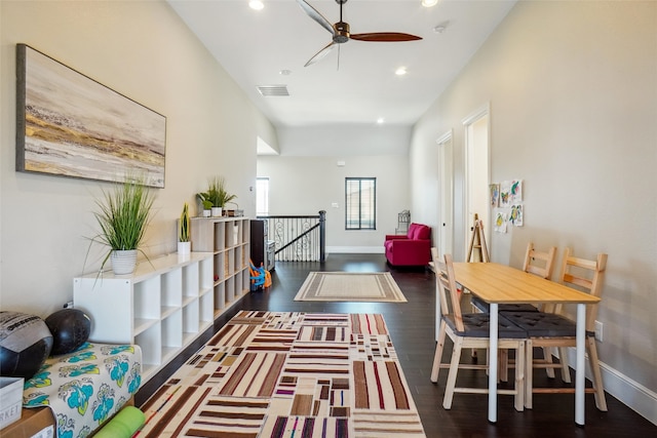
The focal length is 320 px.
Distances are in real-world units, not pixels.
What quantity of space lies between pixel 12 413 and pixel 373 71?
4.86 m

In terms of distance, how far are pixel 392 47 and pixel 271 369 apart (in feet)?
12.5

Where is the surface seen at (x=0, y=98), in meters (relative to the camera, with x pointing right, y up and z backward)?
(-1.68, 0.62, -1.66)

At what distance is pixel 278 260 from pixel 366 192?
314 cm

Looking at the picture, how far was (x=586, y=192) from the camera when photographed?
2297 millimetres

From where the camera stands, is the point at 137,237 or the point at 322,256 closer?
the point at 137,237

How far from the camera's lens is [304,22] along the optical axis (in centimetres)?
344

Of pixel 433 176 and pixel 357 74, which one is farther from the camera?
pixel 433 176

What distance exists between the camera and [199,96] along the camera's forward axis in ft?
12.7

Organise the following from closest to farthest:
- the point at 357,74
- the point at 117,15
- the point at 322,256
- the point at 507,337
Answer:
the point at 507,337
the point at 117,15
the point at 357,74
the point at 322,256

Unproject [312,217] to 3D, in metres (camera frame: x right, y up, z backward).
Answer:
(-0.40, 0.03, -8.16)

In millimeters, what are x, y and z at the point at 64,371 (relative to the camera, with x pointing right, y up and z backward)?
(-1254, -726, -1531)

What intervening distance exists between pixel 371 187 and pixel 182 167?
6237 millimetres

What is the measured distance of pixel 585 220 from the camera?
231 cm

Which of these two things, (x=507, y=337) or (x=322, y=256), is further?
(x=322, y=256)

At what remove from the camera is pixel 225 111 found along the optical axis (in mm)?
4719

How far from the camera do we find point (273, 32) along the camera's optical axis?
12.0 ft

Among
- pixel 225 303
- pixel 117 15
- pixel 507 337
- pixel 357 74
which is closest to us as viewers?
pixel 507 337

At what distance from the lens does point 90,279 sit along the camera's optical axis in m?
2.05

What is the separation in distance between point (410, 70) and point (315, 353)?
4.03 metres

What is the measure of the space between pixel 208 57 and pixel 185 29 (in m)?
0.61

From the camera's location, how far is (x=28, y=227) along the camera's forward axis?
1.81 m

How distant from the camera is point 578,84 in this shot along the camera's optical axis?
2365 mm
